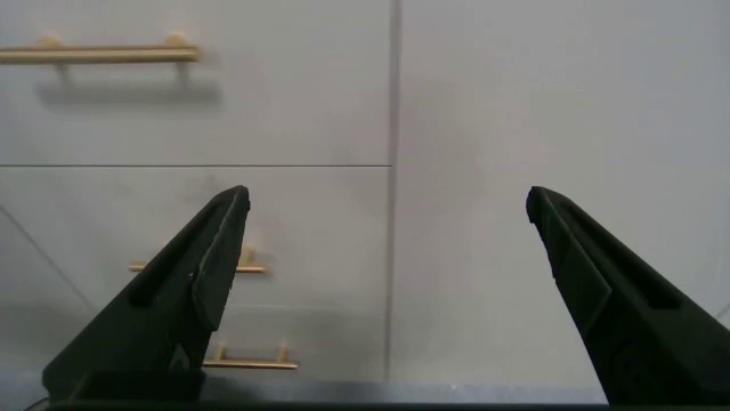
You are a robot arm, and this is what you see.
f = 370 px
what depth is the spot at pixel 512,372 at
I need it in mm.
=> about 662 millimeters
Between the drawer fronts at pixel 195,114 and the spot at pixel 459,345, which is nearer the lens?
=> the drawer fronts at pixel 195,114
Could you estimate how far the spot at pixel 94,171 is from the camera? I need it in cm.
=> about 34.7 centimeters
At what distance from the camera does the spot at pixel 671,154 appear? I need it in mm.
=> about 331 millimeters
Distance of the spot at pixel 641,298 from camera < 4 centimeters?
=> no
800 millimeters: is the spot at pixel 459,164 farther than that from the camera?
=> no
